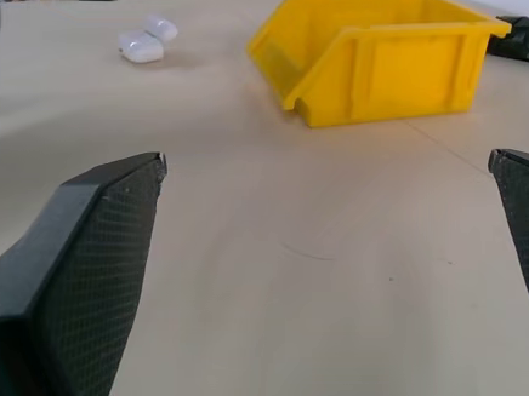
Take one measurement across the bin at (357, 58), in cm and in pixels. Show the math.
Real size ≈ 18.9 cm
Endpoints: (253, 60), (483, 57)
Size in pixels = √((483 − 253)² + (60 − 57)²) = 230 px
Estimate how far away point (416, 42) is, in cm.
34.6
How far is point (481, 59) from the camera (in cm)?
37.6
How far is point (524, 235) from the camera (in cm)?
8.9
